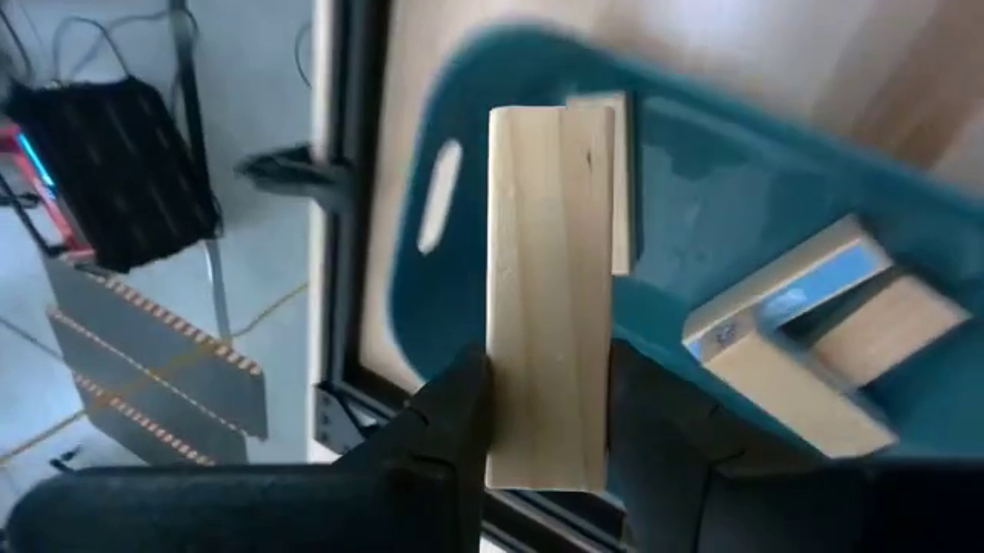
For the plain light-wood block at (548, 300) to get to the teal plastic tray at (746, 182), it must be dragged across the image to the right.
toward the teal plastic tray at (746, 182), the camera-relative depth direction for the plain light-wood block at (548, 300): farther
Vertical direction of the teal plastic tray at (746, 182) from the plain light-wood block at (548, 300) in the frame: up
